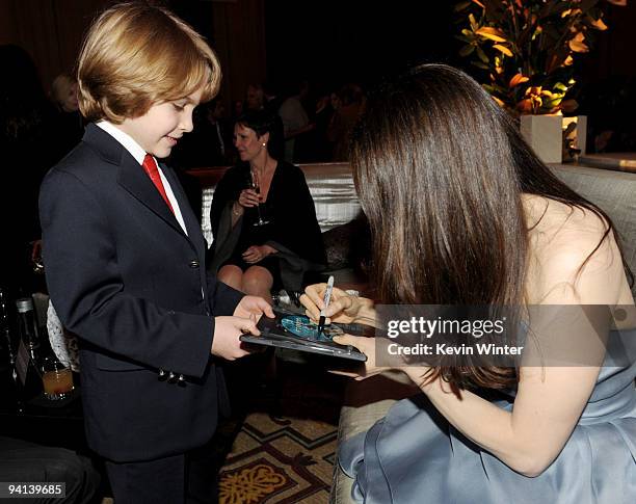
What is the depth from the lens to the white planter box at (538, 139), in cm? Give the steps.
Opposite edges: (547, 115), (547, 163)
Physical span across the line of sight: about 21.5 cm
Apparent span = 163 - 115 = 48 px
Focal length: about 570 px
Depth = focal length * physical span / apparent span = 570 * 21.5 / 48 = 255.3 cm
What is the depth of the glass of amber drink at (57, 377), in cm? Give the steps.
Opposite edges: (55, 358), (55, 400)
Physical span across the line of sight: about 15.5 cm
Apparent span = 400 - 358 = 42 px
Depth = focal length * physical span / apparent span = 570 * 15.5 / 42 = 210.4 cm
